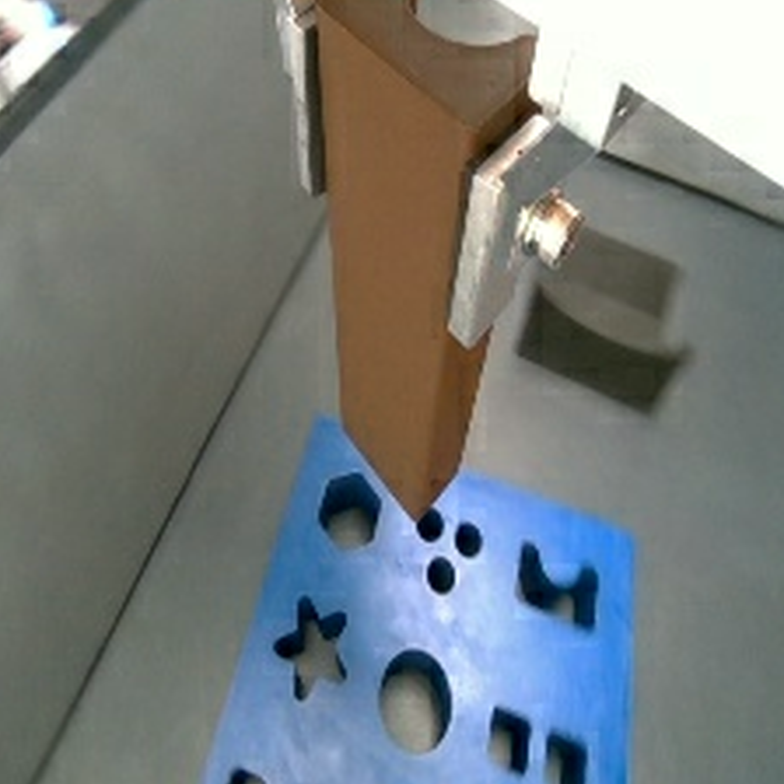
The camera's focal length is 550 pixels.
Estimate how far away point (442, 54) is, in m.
0.116
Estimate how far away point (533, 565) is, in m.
0.372
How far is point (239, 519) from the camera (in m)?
0.421
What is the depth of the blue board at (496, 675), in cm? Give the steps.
Actual size ≈ 22.7 cm
Edge pixels: (261, 601), (629, 717)
Size in pixels = sqrt((629 - 261)^2 + (717 - 601)^2) = 386 px
Depth = focal length * actual size / size in pixels = 550 * 22.7 / 386 = 32.3 cm
